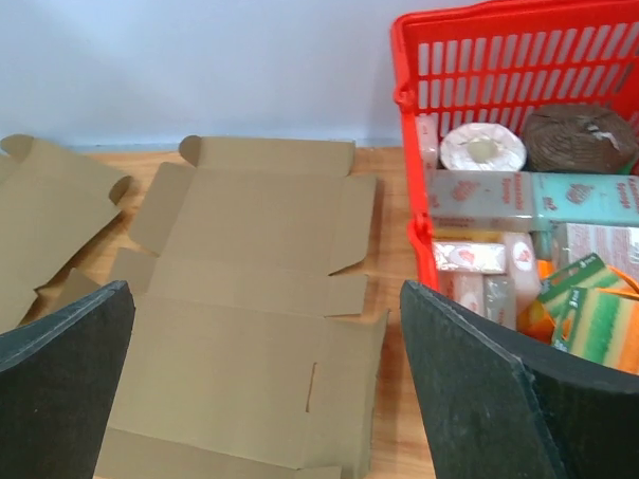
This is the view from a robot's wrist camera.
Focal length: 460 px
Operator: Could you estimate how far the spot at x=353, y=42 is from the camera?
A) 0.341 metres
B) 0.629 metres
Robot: B
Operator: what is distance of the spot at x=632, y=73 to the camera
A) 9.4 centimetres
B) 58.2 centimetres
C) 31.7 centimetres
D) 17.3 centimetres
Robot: B
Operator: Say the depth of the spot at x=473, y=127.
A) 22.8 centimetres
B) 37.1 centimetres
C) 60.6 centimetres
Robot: C
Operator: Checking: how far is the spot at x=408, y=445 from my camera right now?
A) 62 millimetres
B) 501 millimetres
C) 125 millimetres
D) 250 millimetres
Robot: B
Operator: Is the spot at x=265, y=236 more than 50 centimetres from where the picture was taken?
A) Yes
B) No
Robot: A
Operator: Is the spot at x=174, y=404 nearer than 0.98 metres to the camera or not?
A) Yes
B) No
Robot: A
